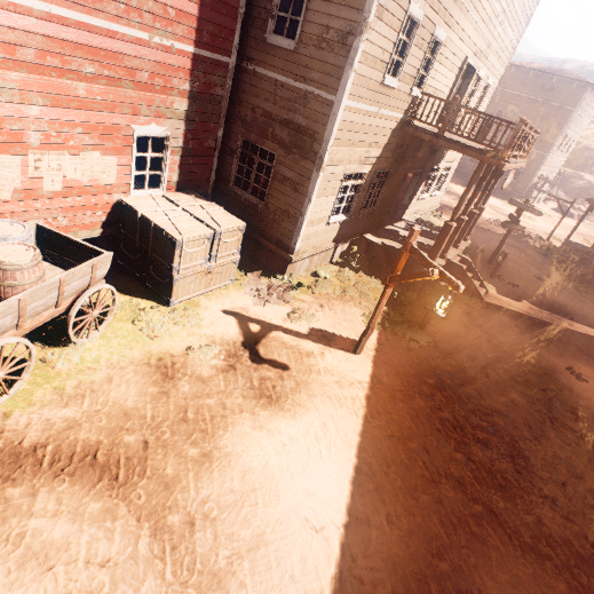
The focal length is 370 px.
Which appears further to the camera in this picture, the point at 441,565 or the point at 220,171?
the point at 220,171

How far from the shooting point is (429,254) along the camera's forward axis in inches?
472

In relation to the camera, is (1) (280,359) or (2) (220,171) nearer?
(1) (280,359)

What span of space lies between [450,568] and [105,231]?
9072 mm

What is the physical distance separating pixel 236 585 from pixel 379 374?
16.4 feet

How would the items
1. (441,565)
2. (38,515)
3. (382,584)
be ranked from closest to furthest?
1. (38,515)
2. (382,584)
3. (441,565)

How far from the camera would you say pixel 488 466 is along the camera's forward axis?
285 inches

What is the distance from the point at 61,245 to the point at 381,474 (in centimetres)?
708

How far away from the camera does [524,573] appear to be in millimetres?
5724

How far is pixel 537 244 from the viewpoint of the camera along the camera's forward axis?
24059 millimetres

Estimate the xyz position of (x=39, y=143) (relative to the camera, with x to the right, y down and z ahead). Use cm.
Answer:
(-460, -276, 658)

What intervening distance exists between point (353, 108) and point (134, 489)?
8.53 meters

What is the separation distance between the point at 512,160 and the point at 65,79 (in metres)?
11.3

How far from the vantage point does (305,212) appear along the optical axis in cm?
933

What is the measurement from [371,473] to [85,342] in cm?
564

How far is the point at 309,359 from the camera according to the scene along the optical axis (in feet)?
27.3

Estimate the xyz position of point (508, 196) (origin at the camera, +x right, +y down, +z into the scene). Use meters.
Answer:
(21.41, -10.22, 35.85)

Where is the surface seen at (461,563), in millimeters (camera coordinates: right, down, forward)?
(2462, 3953, 5582)

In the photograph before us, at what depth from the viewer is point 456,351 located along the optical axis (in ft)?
33.8

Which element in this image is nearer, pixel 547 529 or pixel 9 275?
pixel 9 275

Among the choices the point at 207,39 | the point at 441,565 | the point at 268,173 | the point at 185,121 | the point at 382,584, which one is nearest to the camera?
the point at 382,584

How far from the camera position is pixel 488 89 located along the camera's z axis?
1621cm

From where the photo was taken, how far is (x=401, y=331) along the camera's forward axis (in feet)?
33.2
